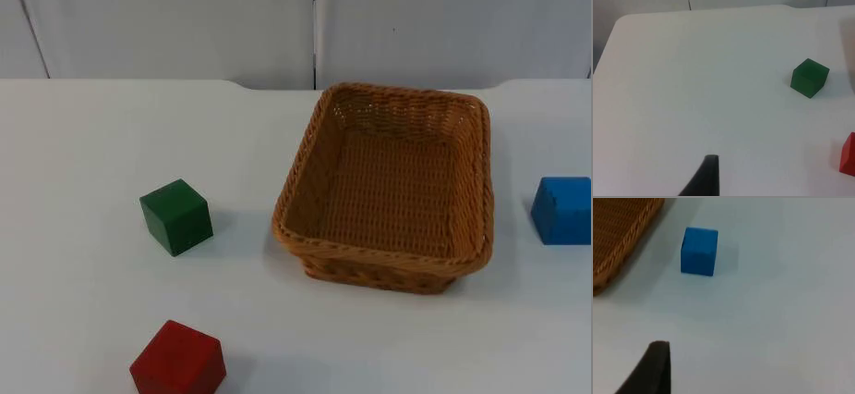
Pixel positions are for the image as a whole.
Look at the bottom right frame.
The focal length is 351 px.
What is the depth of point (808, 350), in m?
0.445
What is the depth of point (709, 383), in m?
0.415
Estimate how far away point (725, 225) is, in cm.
60.3
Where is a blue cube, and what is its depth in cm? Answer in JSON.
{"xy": [699, 251], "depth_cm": 49.3}
